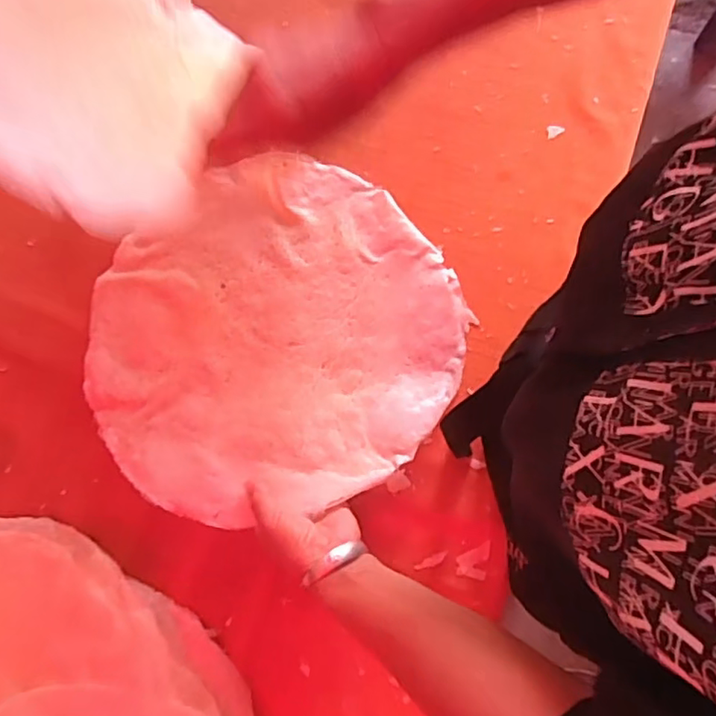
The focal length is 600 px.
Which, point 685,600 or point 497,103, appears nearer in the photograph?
point 685,600

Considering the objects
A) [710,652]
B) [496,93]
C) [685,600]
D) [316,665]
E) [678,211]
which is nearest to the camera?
[710,652]

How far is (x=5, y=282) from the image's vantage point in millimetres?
603

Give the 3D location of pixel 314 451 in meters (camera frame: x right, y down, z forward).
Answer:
(-0.037, 0.082, 0.541)

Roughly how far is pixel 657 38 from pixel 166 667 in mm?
764

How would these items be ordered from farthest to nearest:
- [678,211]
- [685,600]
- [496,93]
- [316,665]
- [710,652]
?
1. [496,93]
2. [316,665]
3. [678,211]
4. [685,600]
5. [710,652]

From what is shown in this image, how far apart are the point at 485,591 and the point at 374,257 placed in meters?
0.326

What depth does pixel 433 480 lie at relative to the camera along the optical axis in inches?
21.56

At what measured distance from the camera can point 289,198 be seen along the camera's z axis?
1.972 ft

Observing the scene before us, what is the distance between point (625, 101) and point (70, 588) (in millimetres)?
708

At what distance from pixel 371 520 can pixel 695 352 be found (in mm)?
361

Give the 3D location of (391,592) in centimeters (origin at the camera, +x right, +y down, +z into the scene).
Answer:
(2.5, 16.8, 43.7)

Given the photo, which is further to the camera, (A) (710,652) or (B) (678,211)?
(B) (678,211)

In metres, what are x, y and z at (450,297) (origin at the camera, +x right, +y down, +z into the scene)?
(0.090, -0.060, 0.567)

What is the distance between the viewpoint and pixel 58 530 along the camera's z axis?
55.9 centimetres

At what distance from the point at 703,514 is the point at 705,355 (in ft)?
0.208

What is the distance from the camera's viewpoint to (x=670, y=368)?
254mm

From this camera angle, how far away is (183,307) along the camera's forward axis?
0.586m

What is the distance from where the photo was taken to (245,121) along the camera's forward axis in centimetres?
33.9

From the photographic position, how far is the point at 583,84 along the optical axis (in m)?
0.599

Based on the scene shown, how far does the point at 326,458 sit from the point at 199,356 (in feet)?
0.524

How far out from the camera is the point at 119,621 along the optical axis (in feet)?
1.731

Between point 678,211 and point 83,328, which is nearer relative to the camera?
point 678,211
